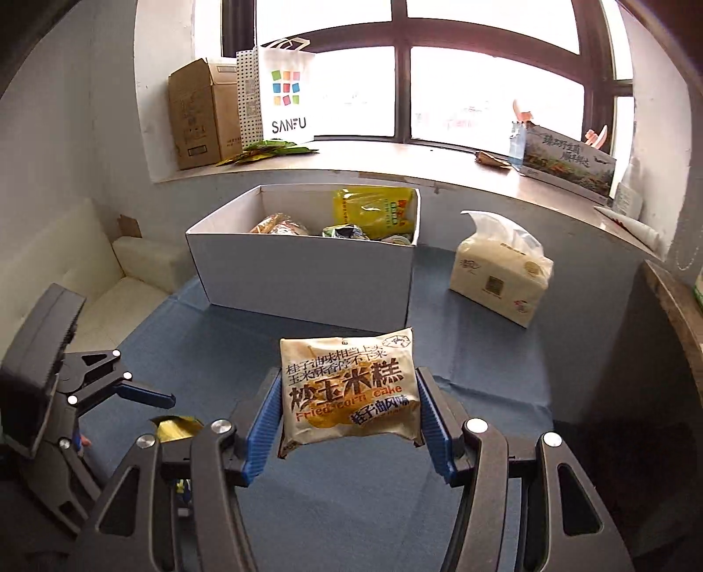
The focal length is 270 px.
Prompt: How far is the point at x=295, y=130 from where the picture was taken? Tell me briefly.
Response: The point at x=295, y=130 is at a depth of 84.8 cm.

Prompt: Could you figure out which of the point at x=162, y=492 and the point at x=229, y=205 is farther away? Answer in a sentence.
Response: Seen from the camera, of the point at x=162, y=492 and the point at x=229, y=205 the further one is the point at x=229, y=205.

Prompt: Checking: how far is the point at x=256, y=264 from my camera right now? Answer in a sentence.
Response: The camera's distance to the point at x=256, y=264 comes out to 30.3 cm.

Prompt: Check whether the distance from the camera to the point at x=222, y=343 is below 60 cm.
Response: Yes

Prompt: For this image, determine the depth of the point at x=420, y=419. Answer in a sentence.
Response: The camera is separated from the point at x=420, y=419 by 9.9 cm.

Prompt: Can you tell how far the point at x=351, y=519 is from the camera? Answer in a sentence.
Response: The estimated depth of the point at x=351, y=519 from the camera is 16.5 cm.

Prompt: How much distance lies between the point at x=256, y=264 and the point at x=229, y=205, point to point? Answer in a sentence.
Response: The distance of the point at x=256, y=264 from the point at x=229, y=205 is about 15.6 cm.

